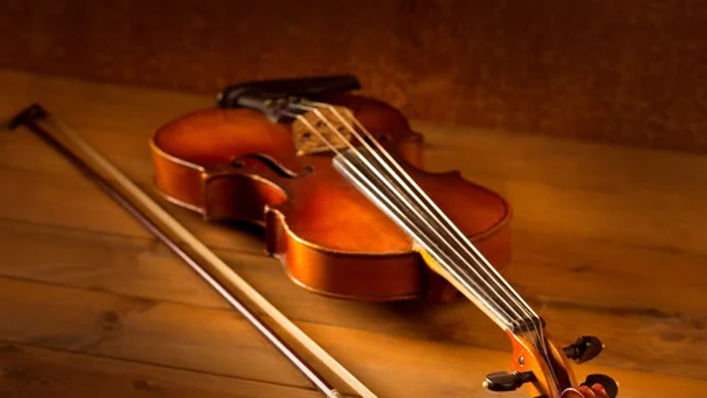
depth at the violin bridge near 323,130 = 1.34 metres
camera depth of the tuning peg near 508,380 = 1.07 metres
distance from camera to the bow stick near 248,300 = 1.26 metres
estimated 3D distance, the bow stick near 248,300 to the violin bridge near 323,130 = 0.14 metres
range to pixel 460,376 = 1.19 metres
